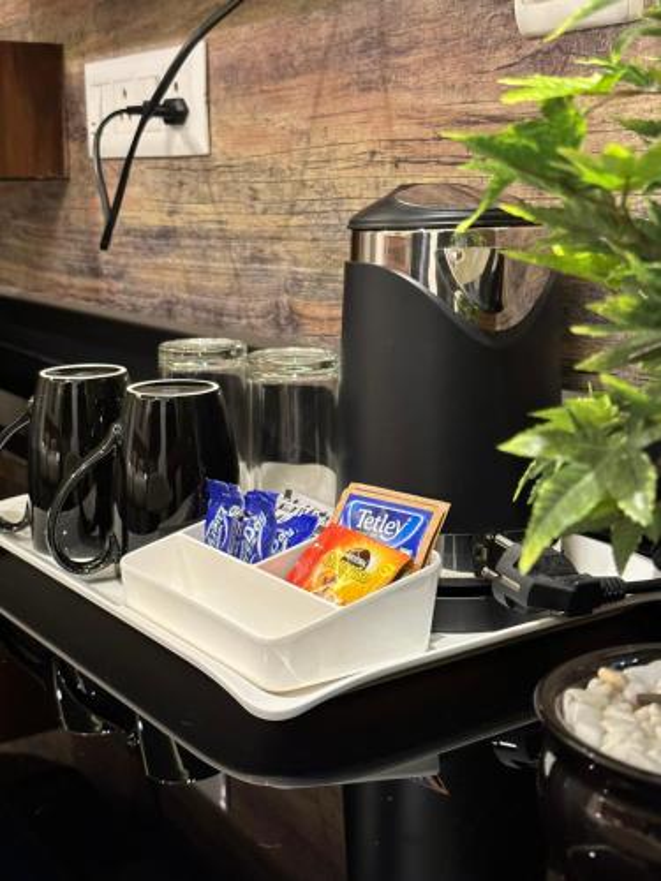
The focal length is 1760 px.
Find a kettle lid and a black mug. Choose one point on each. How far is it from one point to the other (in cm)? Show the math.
Kettle lid: at (430, 208), depth ≈ 107.9 cm
Black mug: at (154, 467), depth ≈ 111.7 cm
Offset across the image ≈ 23.6 cm
Depth offset = 111.7 - 107.9 = 3.8 cm
Distance = √(offset across the image² + depth offset²) = √(23.6² + 3.8²) = 23.9 cm
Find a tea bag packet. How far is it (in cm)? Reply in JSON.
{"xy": [346, 566], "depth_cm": 101.5}
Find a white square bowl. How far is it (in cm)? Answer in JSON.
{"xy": [274, 612], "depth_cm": 100.7}
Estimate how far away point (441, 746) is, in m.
0.950
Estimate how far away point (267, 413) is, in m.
1.217
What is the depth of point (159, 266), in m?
1.752
